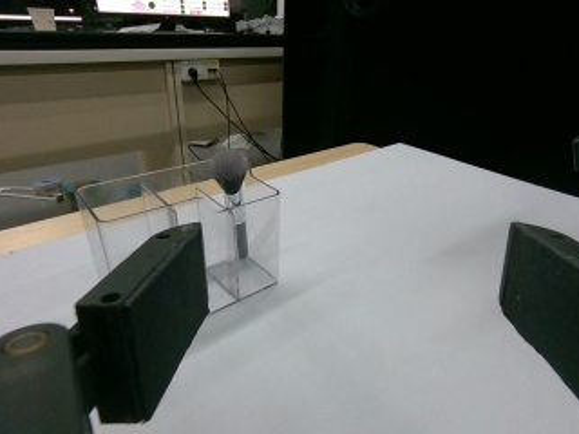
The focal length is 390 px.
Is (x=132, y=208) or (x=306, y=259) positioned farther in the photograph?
(x=306, y=259)

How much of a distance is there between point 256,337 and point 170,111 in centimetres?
160.9

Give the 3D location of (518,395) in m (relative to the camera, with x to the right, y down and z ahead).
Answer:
(0.149, 0.117, 0.243)

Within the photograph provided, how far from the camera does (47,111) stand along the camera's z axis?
1.50 m

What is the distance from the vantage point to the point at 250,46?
1.27 metres

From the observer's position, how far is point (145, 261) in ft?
0.26

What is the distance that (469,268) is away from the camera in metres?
0.37

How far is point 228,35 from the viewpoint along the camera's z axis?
4.008 ft

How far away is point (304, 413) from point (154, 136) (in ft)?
5.54

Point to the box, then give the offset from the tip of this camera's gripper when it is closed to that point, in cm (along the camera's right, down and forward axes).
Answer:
[219,246], offset (-6.9, 1.4, 17.7)

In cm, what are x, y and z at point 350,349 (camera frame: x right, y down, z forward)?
(4.4, 9.5, 27.7)

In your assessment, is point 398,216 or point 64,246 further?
point 398,216

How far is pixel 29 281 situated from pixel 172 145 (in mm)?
1547

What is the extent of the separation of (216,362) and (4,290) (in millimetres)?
194

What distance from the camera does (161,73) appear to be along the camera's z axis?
1.64 metres

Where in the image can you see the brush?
(232, 194)

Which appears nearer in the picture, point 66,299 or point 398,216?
point 66,299

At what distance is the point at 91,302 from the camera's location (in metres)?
0.07

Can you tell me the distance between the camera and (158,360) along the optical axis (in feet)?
0.25
